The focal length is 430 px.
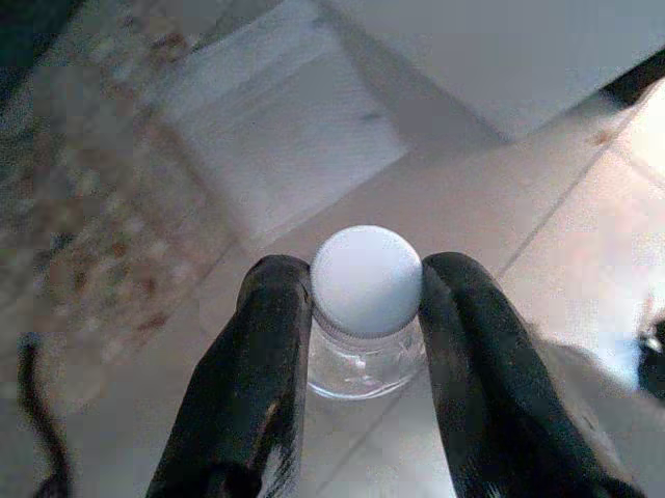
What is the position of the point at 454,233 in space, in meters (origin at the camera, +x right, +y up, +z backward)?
(0.177, 0.021, -0.631)

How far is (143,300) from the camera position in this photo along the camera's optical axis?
66.6cm

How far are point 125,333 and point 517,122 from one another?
2.172 ft

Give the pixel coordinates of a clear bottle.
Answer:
[363, 364]

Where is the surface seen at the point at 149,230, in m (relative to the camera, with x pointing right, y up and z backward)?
(-0.291, 0.027, -0.663)

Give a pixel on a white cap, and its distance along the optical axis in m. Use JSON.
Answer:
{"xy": [366, 271], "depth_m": 0.096}

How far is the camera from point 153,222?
26.07 inches

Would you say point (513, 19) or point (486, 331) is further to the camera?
point (513, 19)

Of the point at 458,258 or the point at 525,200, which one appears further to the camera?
the point at 525,200

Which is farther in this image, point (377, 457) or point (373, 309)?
point (377, 457)

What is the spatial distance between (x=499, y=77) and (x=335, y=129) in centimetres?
23.9

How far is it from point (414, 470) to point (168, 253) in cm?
49.7

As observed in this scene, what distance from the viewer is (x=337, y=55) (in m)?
0.641

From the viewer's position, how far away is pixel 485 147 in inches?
24.85

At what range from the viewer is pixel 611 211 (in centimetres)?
62.4

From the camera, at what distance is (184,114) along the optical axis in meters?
0.656

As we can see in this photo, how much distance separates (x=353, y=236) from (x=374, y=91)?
58.8cm

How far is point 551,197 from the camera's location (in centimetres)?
62.8

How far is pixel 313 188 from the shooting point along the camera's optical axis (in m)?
0.645
